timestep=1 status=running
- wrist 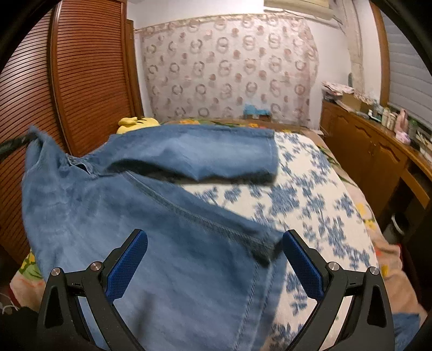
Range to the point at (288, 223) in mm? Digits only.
180
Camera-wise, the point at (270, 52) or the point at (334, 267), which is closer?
point at (334, 267)
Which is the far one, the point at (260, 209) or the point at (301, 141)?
point at (301, 141)
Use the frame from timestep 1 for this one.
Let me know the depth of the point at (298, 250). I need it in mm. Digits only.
85
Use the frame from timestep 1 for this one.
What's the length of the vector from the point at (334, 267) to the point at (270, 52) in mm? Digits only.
2189
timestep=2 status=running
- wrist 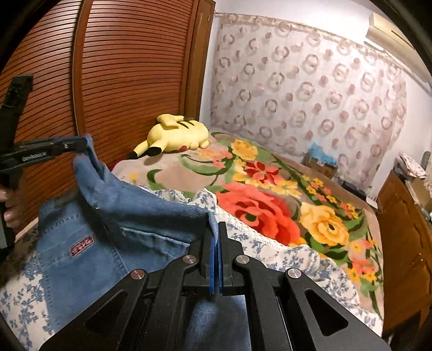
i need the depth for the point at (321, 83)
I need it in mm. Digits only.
1057
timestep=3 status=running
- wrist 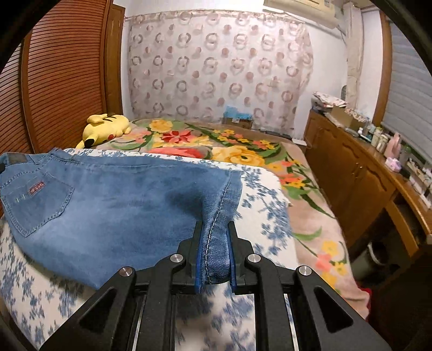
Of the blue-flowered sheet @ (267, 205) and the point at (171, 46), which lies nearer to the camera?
blue-flowered sheet @ (267, 205)
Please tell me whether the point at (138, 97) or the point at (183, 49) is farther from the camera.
point at (138, 97)
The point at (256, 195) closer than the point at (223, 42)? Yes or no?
yes
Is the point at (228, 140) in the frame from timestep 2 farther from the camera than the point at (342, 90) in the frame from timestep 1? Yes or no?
no
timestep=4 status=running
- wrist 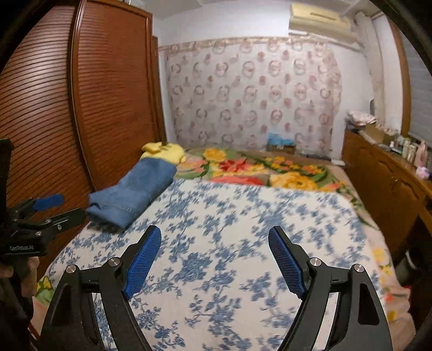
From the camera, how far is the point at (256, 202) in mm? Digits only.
412
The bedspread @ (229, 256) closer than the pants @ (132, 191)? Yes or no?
yes
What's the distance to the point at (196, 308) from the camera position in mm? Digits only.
201
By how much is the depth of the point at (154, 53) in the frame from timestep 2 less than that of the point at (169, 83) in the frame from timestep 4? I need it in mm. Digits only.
1279
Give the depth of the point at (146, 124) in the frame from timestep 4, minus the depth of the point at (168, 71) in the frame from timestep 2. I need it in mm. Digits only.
398
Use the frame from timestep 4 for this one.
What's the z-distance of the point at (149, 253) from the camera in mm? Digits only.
93
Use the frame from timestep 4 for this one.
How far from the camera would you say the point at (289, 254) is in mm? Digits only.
82
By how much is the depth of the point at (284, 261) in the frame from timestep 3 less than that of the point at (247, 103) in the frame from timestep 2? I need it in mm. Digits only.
1447
